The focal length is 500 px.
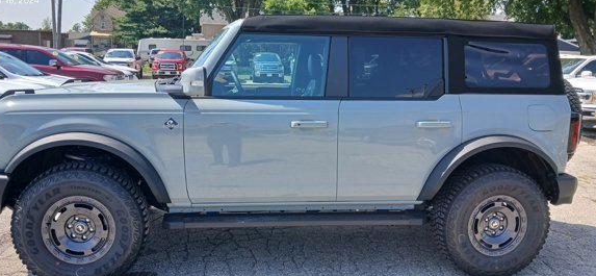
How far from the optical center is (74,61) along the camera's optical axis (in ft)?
42.7

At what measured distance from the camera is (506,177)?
3720mm

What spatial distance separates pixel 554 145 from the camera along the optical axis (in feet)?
12.5

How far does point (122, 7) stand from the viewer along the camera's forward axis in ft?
182

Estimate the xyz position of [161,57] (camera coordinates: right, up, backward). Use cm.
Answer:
(-724, 426, -2639)

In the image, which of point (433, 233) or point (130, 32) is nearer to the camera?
point (433, 233)

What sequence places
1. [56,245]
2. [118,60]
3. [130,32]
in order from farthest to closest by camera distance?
[130,32] → [118,60] → [56,245]

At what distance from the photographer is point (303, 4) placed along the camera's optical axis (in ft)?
97.1

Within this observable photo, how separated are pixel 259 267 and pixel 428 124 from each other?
1696 mm

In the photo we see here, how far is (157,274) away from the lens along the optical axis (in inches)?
148

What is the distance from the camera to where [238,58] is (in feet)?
11.9

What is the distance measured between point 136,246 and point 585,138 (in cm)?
1018

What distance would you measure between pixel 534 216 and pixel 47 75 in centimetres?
864

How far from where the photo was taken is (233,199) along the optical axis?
3.59 m

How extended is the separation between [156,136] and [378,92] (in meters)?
1.61

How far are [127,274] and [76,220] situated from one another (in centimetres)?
59

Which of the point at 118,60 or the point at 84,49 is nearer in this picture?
the point at 118,60

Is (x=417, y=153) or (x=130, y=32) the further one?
(x=130, y=32)

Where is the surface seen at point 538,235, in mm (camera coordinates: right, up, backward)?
(1800, -733, -3801)

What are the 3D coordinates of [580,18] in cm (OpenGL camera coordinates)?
(1041, 441, -1861)

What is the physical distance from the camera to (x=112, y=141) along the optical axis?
133 inches

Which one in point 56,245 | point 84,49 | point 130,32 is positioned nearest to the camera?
point 56,245

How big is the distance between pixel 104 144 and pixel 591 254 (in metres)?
4.08
